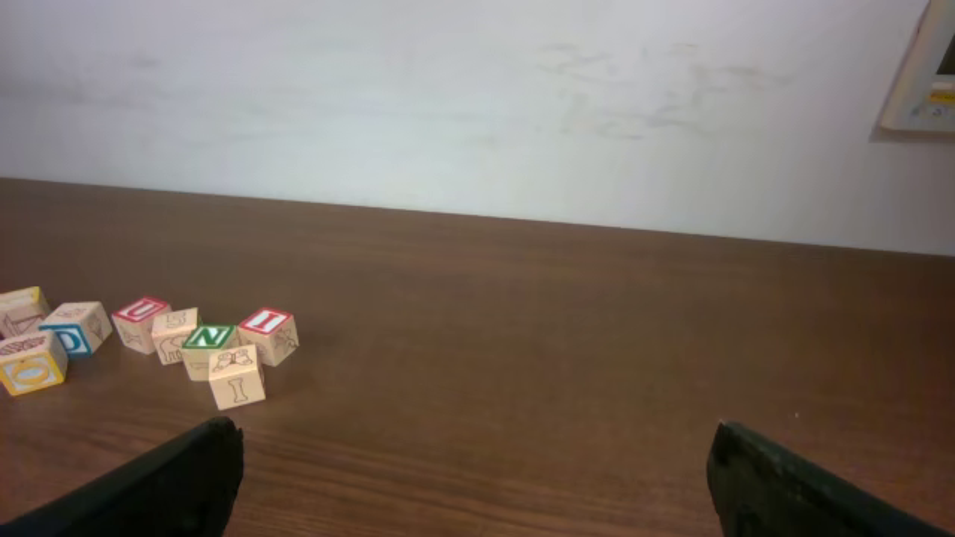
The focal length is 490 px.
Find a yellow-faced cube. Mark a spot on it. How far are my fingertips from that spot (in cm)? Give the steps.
Where the fingertips would meet: pixel (472, 444), depth ≈ 9.5 cm
Yellow-faced cube: pixel (35, 360), depth ≈ 33.5 cm
Forward = object depth - fingertip depth = 33.5 - 9.5 = 24.0 cm
Right of the fingertips ≈ -30.6 cm
Down from the fingertips ≈ 3.0 cm
Distance = sqrt(forward^2 + right^2 + down^2) = sqrt(24.0^2 + (-30.6)^2 + 3.0^2) = 39.0 cm
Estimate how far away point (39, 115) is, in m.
0.678
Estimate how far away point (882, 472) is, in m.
0.300
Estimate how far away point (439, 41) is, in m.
0.548
